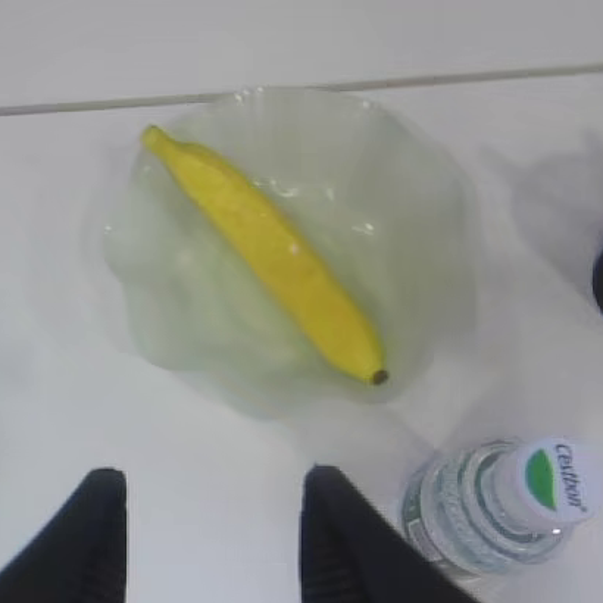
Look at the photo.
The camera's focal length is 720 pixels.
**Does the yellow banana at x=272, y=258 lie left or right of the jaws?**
right

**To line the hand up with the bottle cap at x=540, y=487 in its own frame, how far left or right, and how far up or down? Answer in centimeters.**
11.6 cm right; 7.0 cm down

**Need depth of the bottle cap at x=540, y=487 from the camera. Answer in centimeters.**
approximately 25.5 cm

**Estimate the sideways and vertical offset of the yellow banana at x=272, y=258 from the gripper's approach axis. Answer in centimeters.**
4.1 cm right; 4.6 cm down

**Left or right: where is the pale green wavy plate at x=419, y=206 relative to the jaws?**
right

